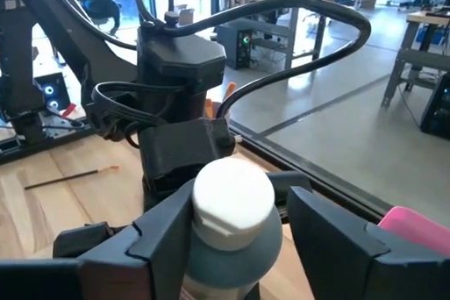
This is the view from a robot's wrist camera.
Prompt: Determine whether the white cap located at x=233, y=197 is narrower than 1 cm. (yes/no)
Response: No

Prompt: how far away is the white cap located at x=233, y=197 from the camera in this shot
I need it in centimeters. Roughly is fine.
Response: 9 cm

